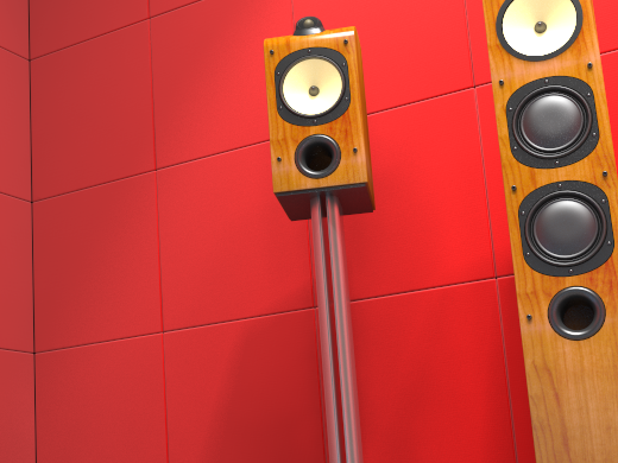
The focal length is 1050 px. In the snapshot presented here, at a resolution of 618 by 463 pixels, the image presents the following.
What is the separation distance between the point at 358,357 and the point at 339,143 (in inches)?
27.5

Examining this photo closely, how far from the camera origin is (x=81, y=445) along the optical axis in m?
3.11

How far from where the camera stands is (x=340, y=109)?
2302 mm

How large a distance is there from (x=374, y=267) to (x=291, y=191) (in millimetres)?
570

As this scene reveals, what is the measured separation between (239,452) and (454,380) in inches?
25.4

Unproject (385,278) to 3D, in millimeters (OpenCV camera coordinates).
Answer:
(198, 123, 2760)

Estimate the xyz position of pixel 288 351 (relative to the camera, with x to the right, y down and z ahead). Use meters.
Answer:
(-0.06, 0.33, 2.85)

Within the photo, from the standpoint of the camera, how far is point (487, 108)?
8.93 feet

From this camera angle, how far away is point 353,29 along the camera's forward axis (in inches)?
92.6

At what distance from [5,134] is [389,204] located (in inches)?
52.3

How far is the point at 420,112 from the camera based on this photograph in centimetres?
281

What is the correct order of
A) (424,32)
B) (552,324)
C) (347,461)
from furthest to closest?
1. (424,32)
2. (347,461)
3. (552,324)

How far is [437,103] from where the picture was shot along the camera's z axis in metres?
2.79

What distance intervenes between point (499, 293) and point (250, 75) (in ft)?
3.28

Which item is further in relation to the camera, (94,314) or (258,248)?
(94,314)

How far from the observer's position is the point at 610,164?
79.0 inches

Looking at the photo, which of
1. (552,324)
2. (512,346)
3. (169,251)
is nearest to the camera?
(552,324)

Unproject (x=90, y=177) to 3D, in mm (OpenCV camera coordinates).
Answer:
(-689, -171, 3297)

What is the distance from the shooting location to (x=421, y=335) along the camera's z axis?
2.68 meters

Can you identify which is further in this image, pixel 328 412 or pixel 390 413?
pixel 390 413

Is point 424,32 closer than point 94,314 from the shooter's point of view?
Yes

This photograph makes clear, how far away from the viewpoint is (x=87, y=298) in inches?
126

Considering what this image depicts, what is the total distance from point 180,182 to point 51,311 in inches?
23.7
